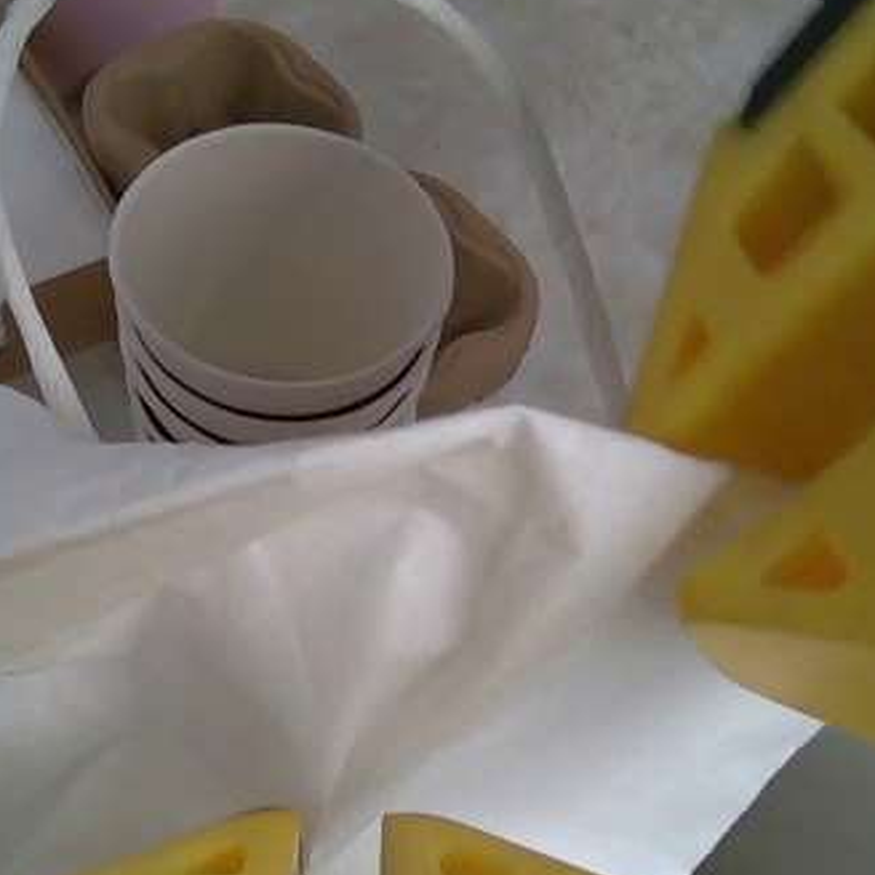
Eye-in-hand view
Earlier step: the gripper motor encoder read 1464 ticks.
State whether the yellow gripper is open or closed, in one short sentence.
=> The gripper looks open, with a gap between its yellow fingers.
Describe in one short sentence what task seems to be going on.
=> The gripper seems to be handling a white bag near some stacked paper cups in a brown carrier.
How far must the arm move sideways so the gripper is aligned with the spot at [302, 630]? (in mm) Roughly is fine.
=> 5 millimetres left
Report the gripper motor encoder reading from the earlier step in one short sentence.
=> The gripper motor encoder read 1464 ticks.
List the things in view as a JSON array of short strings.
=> ["stacked white cups with dark stripes", "brown molded cup carrier", "white bag-like sheet", "white strap handles", "yellow gripper fingers", "pale speckled surface"]
